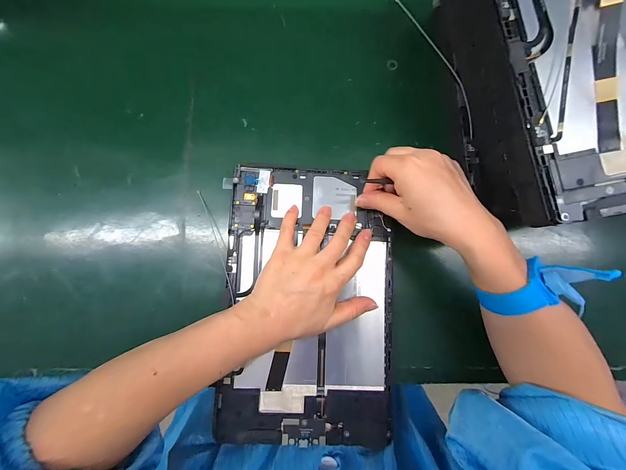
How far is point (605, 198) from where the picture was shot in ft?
0.558

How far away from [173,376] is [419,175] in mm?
215

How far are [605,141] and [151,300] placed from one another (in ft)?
1.216

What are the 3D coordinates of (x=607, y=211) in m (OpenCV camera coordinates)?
(0.186, -0.015, 0.169)

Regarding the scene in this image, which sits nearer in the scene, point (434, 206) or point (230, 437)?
point (434, 206)

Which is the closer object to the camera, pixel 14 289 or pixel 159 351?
pixel 159 351

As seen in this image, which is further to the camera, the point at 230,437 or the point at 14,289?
the point at 14,289

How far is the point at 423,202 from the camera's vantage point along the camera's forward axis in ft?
0.615

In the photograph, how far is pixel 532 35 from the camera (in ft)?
0.589

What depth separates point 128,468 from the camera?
0.550ft

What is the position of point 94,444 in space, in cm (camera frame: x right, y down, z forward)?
(-12.8, 12.3, 15.6)

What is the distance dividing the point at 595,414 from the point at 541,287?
2.95 inches

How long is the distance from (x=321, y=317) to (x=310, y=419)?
0.091 meters

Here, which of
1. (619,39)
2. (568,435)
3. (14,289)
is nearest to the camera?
(568,435)

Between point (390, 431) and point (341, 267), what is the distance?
0.480 feet

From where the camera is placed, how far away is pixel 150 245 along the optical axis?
254 millimetres

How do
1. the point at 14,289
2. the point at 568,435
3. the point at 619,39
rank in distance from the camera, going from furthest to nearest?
the point at 14,289, the point at 619,39, the point at 568,435

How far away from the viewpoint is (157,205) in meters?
0.258

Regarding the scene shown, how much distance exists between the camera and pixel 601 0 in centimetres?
17.4

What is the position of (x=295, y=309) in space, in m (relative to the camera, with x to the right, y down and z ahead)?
(-0.013, 0.057, 0.205)

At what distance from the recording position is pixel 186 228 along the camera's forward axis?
0.256m

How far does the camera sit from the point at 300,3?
519 millimetres

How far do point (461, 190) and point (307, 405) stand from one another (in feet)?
0.694
